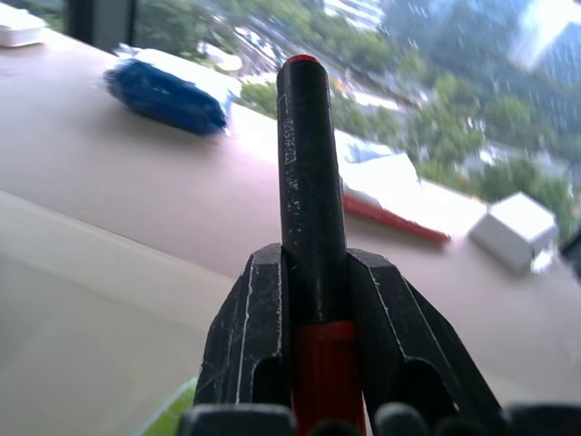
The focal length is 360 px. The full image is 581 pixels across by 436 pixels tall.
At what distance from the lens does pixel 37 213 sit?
0.778 ft

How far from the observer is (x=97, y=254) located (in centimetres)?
22.7

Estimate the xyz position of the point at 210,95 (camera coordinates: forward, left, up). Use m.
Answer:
(0.389, 0.083, 0.134)

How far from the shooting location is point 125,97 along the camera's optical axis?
36.9 cm

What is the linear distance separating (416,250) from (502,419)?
33.0 centimetres

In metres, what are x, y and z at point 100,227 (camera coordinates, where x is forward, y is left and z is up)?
(0.246, 0.129, -0.006)

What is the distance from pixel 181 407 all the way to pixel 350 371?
0.115 m

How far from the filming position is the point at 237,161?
0.385 metres

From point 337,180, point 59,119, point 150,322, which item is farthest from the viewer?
point 59,119

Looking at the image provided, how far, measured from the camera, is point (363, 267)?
81 mm

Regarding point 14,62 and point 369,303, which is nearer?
point 369,303

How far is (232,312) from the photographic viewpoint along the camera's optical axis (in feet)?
0.227

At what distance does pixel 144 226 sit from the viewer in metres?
0.260

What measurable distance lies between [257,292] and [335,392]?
27 mm

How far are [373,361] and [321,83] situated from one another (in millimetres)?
82

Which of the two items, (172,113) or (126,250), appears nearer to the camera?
(126,250)

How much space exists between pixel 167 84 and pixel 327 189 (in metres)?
0.342

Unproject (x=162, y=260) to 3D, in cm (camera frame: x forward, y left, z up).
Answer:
(24.0, 8.4, -2.8)

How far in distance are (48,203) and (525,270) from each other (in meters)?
0.483

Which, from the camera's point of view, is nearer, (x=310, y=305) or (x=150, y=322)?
(x=310, y=305)

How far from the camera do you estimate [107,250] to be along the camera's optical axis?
0.232 meters

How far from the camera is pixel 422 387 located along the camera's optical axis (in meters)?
0.060

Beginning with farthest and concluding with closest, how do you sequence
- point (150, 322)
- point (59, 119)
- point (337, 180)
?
point (59, 119) > point (150, 322) > point (337, 180)
